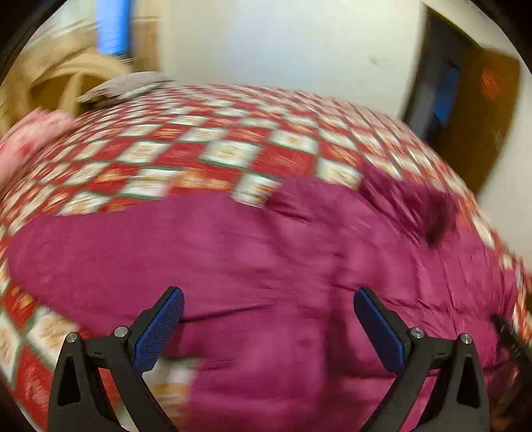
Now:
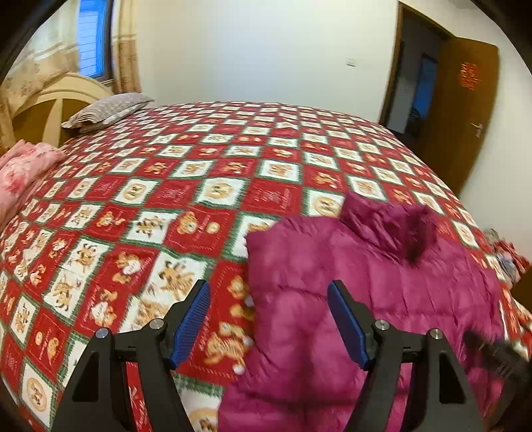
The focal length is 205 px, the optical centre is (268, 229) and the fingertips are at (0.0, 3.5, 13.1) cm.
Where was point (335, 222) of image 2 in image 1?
[352, 192]
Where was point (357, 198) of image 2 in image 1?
[377, 171]
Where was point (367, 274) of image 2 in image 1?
[384, 249]
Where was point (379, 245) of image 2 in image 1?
[397, 219]
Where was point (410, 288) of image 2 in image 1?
[428, 270]
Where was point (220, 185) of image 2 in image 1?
[231, 148]
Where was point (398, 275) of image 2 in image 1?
[416, 254]
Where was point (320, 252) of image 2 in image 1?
[335, 220]
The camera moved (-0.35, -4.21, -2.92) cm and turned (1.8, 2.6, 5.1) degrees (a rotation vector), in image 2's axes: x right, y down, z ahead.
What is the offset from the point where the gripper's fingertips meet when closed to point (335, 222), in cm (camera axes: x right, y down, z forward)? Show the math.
In image 1: (352, 192)
Lens distortion: too large to triangulate
Depth by eye ~ 28.6 cm
Right of the camera ~ 9.7 cm
Down from the camera ~ -0.9 cm
Offset = (right, down, depth) - fingertips = (9.7, -0.9, 28.6) - (0.0, 3.5, 13.1) = (9.7, -4.4, 15.5) cm
Between the fingers? no
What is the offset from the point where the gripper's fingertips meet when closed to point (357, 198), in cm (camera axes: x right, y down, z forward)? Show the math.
In image 1: (377, 171)
Lens distortion: too large to triangulate
Depth by eye ~ 28.4 cm
Right of the camera ~ 13.3 cm
Down from the camera ~ -4.6 cm
Offset = (right, down, depth) - fingertips = (13.3, -4.6, 28.4) - (0.0, 3.5, 13.1) = (13.3, -8.1, 15.3) cm
Between the fingers? no
